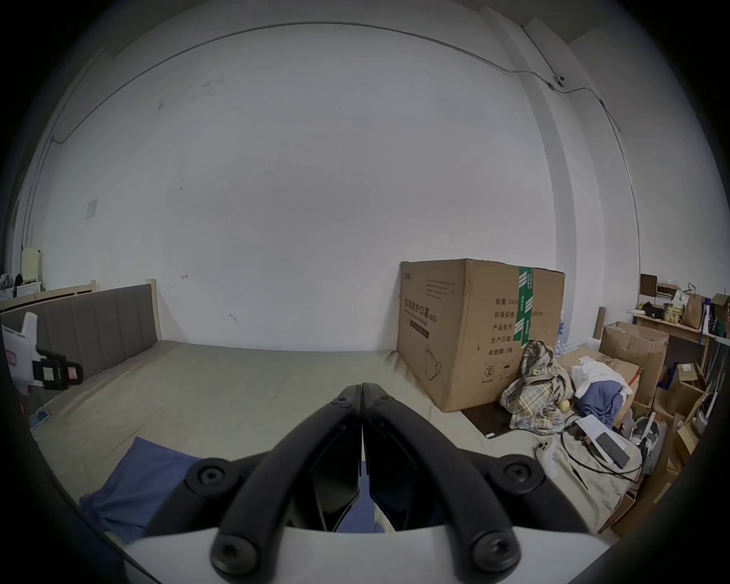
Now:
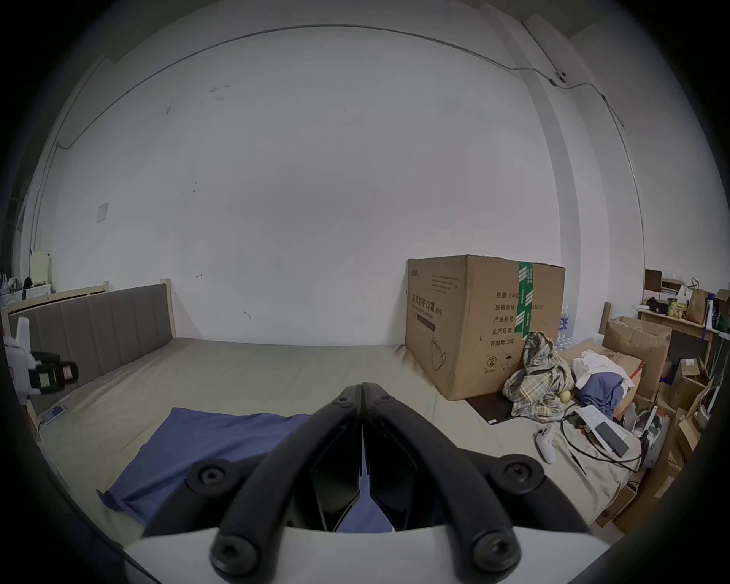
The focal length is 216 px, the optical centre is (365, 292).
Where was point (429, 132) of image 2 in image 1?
[425, 131]
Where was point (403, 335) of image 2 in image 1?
[395, 340]
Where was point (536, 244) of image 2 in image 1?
[532, 248]
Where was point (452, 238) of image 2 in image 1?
[447, 241]
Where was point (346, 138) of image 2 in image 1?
[339, 136]
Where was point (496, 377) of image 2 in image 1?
[493, 387]
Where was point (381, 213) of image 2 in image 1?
[374, 213]
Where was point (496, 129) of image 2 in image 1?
[494, 131]
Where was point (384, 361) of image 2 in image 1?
[375, 369]
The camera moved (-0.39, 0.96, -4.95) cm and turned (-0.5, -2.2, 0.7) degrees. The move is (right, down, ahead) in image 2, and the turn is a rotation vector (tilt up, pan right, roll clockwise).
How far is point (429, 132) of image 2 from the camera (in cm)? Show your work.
In image 1: (425, 131)
Lens distortion: too large to triangulate
Estimated depth ≈ 110.8 cm
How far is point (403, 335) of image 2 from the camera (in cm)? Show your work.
In image 1: (395, 340)
Lens distortion: small
Corrected for the turn = (395, 340) rotated by (0.5, 2.2, -0.7) degrees = (404, 338)
Shift in y = 338 - 335 = 3 px, too small to triangulate
Estimated depth ≈ 125.8 cm
